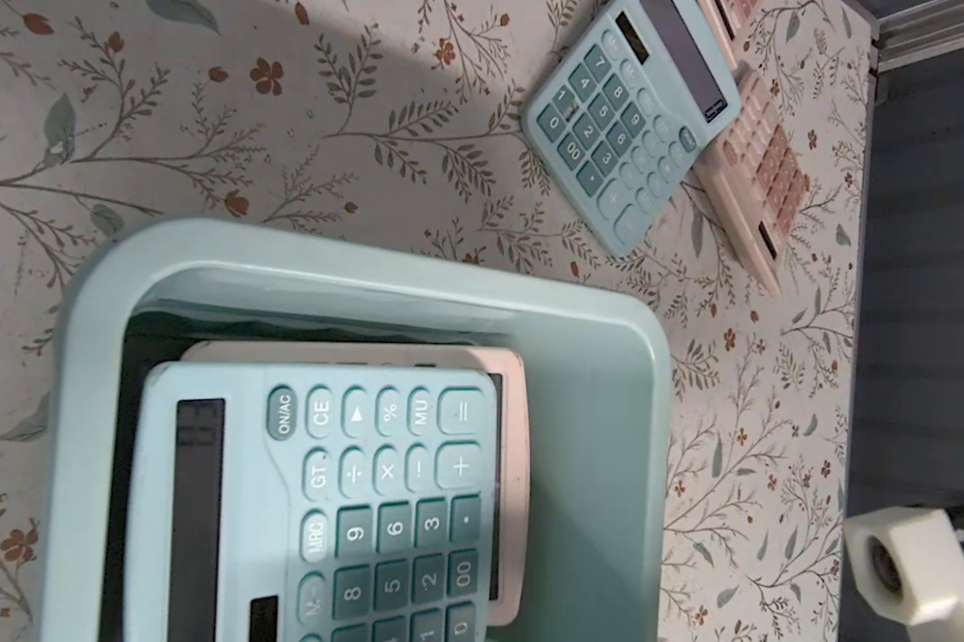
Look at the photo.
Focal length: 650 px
Q: How wide is the blue calculator at <636, 99>, so I know how far to open the claw, in millimetres?
A: 151 mm
